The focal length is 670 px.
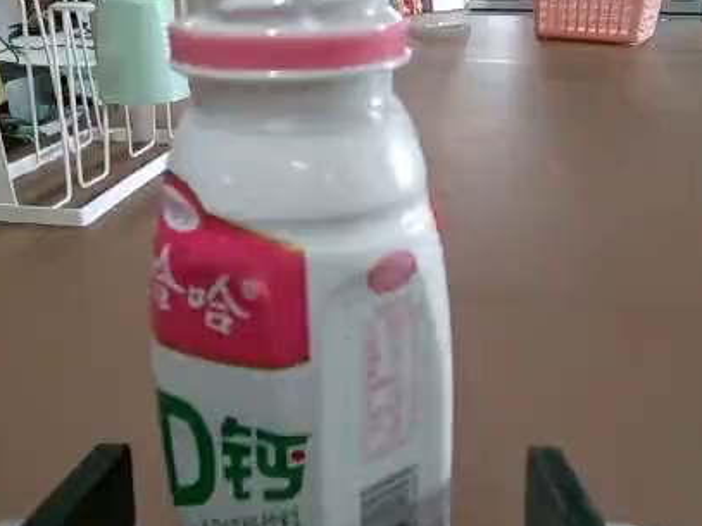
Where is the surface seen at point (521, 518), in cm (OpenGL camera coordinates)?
(6.4, -9.6, -25.2)

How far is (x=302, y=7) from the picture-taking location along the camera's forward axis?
0.103 m

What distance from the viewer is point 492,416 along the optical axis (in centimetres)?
30.5

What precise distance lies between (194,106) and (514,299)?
1.033 feet

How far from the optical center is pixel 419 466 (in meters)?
0.132

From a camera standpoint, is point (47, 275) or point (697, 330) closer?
point (697, 330)

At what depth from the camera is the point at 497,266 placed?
44.1cm

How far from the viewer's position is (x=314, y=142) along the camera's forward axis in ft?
0.356

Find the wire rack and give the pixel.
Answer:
[75,107]

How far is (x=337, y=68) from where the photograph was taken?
105 mm

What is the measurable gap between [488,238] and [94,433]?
0.959 ft

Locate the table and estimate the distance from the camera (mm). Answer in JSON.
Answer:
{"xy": [645, 299], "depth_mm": 397}

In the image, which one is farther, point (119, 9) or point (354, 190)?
point (119, 9)

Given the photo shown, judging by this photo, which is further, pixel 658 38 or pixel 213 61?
pixel 658 38

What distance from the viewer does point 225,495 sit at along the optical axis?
0.126m

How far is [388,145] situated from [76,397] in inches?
10.48

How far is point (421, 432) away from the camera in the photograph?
130 mm

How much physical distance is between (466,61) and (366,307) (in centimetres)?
113.4

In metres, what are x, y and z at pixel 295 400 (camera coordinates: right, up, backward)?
(-0.009, -0.024, -0.116)
